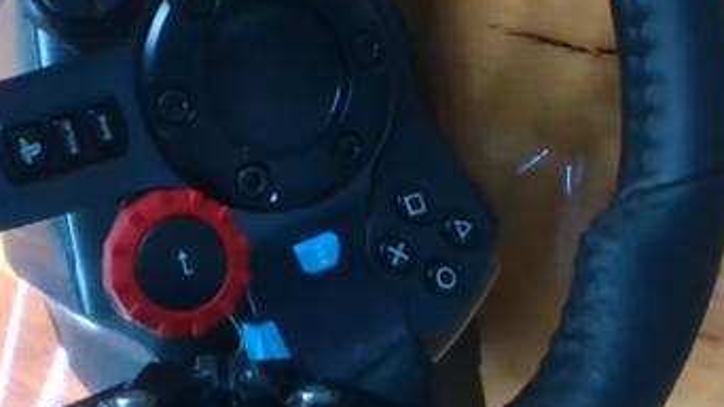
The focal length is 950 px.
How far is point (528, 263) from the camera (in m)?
0.37
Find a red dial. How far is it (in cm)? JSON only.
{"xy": [178, 274], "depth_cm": 24.8}
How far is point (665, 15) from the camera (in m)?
0.25
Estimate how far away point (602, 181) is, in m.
0.36
